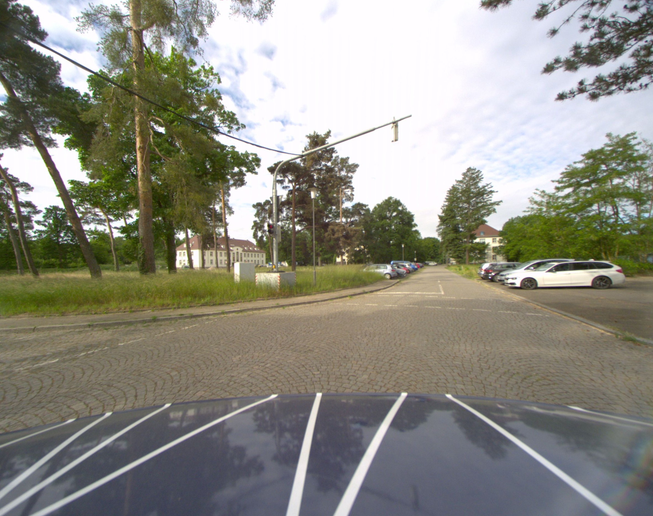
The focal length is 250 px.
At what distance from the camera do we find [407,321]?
737 centimetres

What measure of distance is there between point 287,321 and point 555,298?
12.3 m

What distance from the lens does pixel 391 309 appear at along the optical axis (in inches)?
377

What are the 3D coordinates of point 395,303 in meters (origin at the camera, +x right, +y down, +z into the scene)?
(2.88, 1.97, 10.71)

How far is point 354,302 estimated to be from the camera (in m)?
11.8

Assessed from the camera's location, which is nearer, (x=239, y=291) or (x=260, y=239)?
(x=239, y=291)

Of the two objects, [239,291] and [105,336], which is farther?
[239,291]

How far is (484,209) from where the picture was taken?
240 ft

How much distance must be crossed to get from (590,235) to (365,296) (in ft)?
55.7

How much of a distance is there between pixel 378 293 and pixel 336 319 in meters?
7.47

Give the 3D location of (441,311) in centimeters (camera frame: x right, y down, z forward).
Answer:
(401, 189, 890)

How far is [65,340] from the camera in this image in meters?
5.99

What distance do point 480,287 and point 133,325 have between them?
64.2 ft

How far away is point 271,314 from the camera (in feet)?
28.5

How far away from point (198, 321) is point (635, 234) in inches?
1192

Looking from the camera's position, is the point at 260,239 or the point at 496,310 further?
the point at 260,239

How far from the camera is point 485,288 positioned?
17.6m

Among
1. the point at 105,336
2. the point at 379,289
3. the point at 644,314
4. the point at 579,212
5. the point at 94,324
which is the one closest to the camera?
the point at 105,336

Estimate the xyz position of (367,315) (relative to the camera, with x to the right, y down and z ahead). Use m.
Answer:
(1.33, 1.94, 8.38)

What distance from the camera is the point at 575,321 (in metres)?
7.43

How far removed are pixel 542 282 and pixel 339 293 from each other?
34.4 ft

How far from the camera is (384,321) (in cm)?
748

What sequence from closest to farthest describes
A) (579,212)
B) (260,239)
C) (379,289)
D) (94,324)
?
(94,324) < (379,289) < (579,212) < (260,239)
